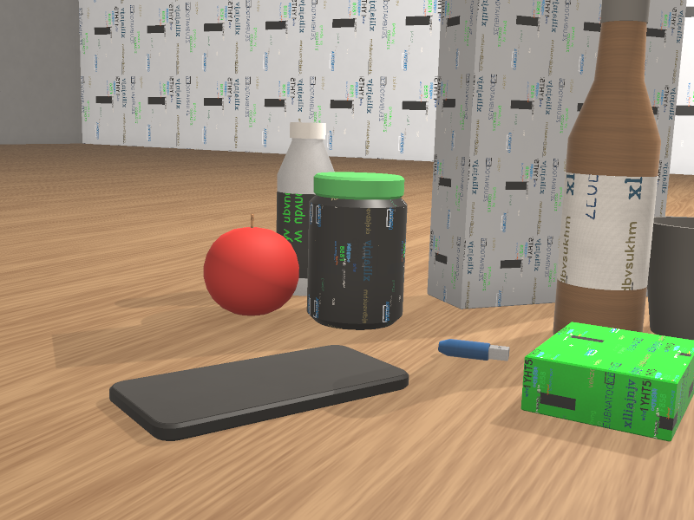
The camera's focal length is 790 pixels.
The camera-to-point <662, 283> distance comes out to 21.7 inches.
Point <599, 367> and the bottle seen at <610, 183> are 6.7 inches apart.
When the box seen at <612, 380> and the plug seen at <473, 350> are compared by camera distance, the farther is the plug.
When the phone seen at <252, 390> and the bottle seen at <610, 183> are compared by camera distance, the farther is the bottle.
